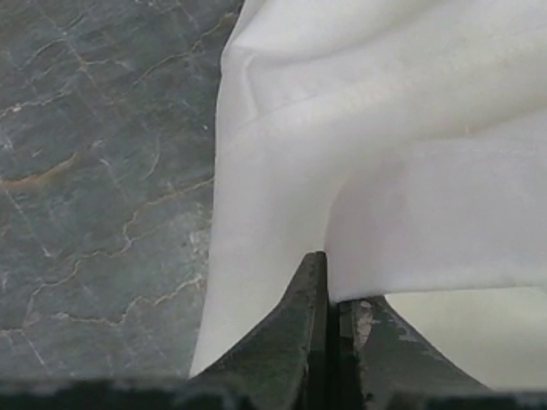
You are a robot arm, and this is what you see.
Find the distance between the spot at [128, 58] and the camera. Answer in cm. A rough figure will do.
25 centimetres
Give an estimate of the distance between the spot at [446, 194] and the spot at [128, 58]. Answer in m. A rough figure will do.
0.16 metres
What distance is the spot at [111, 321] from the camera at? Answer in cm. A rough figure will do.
26 centimetres
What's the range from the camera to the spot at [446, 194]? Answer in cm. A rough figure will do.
14 centimetres
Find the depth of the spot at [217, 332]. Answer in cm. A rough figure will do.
21 centimetres
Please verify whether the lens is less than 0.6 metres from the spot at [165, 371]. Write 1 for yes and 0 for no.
1
